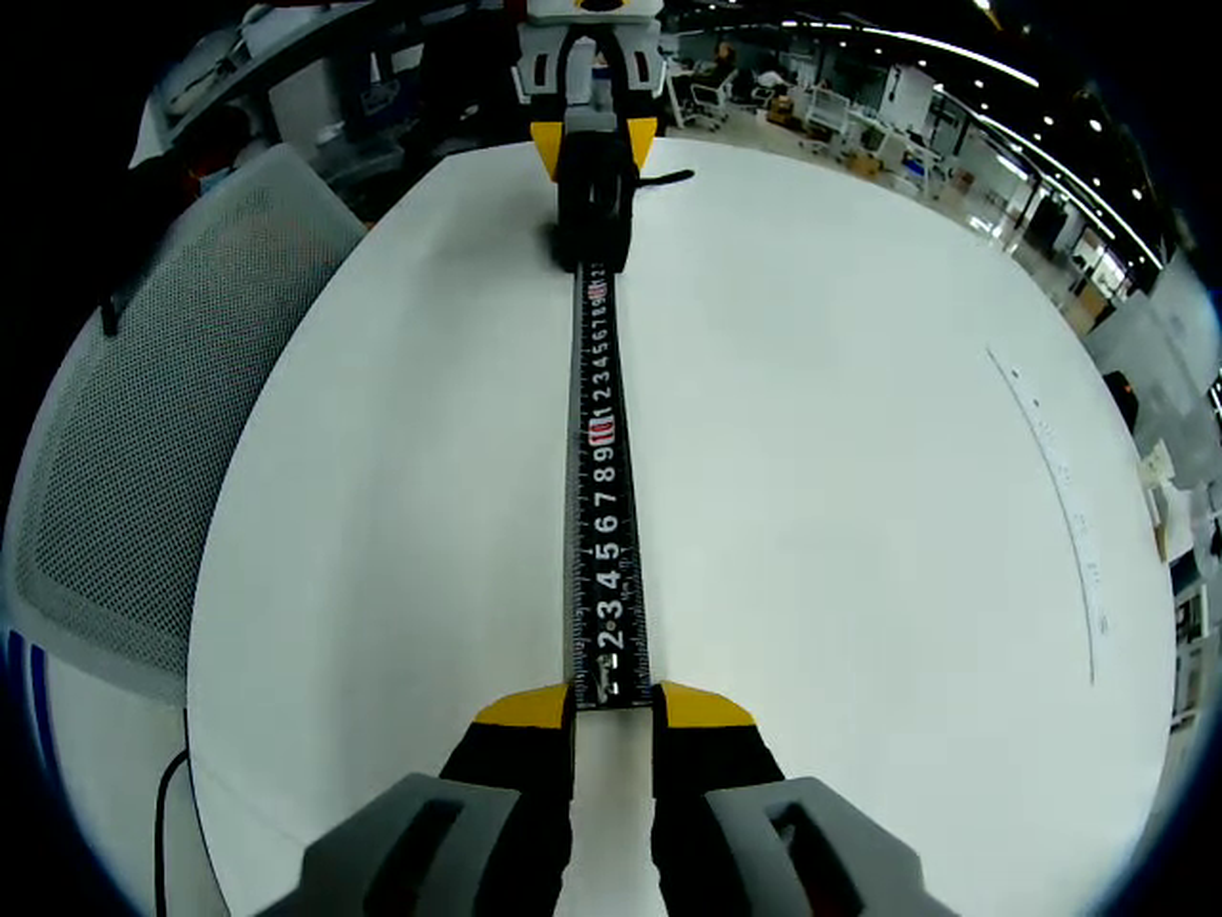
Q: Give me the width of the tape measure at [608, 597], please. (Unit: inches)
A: I'd put it at 0.8 in.
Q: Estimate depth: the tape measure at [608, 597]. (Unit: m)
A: That's 0.127 m.
